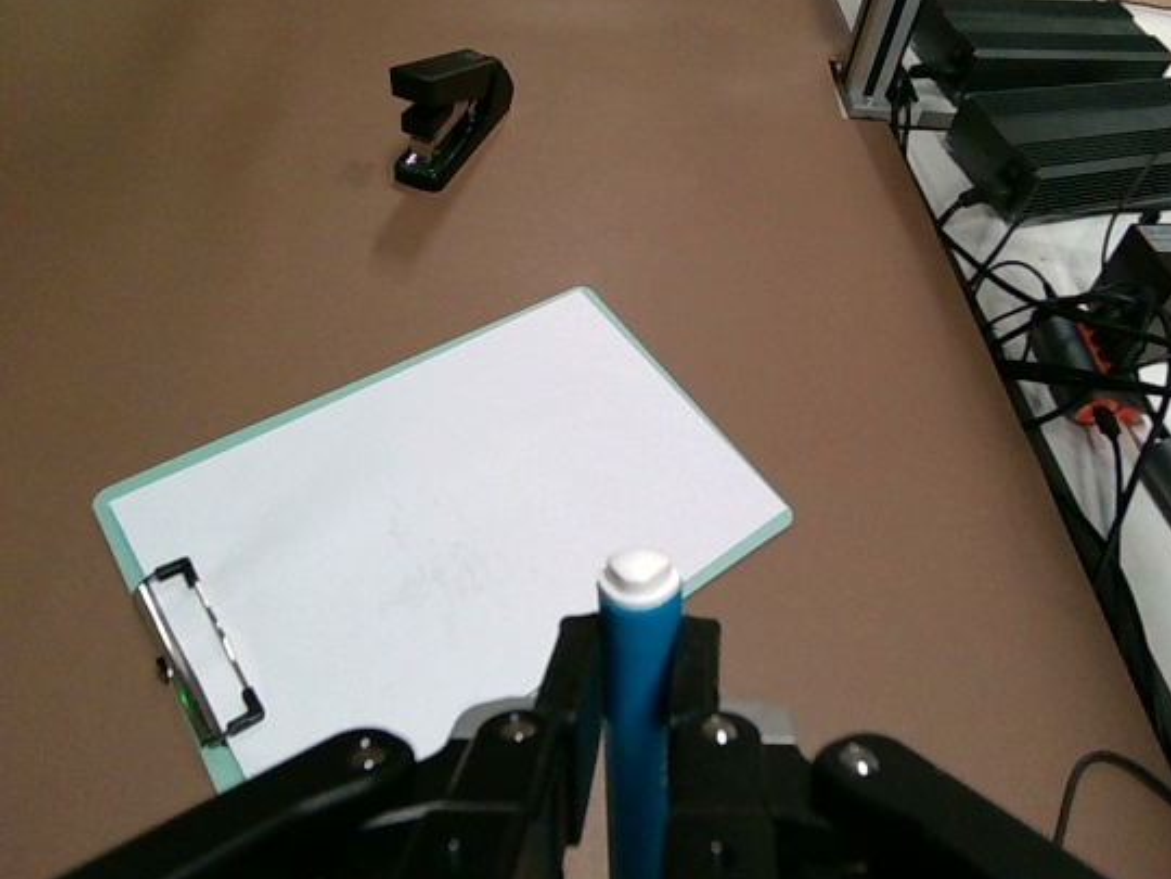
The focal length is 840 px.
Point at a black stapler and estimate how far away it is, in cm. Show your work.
Position in the image: (460, 92)
Edges: (450, 55), (456, 170)
Span in the image = sqrt((456 - 450)^2 + (170 - 55)^2) = 115 px
Real span ≈ 8.3 cm
Distance = focal length * real span / span in the image = 840 * 8.3 / 115 = 60.6 cm
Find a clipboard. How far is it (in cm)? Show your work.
Position in the image: (369, 558)
Edges: (160, 667), (717, 429)
Span in the image = sqrt((717 - 160)^2 + (667 - 429)^2) = 606 px
Real span ≈ 31.2 cm
Distance = focal length * real span / span in the image = 840 * 31.2 / 606 = 43.2 cm
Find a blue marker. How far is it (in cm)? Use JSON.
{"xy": [638, 587], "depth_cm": 14.6}
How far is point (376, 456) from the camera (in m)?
0.474
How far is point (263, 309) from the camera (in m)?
0.531
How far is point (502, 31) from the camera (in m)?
0.785
